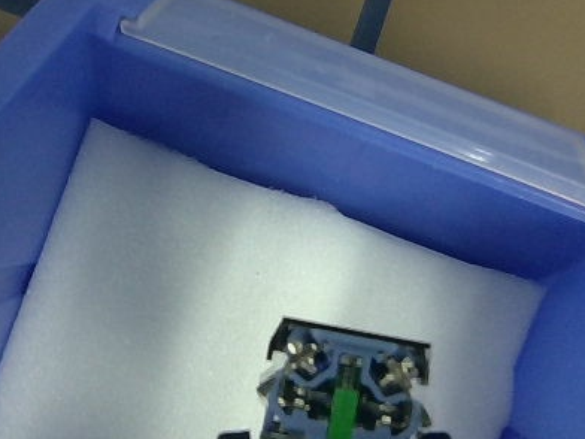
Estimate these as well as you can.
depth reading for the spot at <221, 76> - 20 centimeters
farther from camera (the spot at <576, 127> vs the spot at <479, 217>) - the spot at <576, 127>
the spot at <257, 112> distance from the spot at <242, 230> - 5 centimeters
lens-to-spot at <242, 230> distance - 24 centimeters
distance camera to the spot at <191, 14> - 21 centimeters
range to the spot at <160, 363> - 24 centimeters
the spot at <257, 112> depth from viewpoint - 21 centimeters
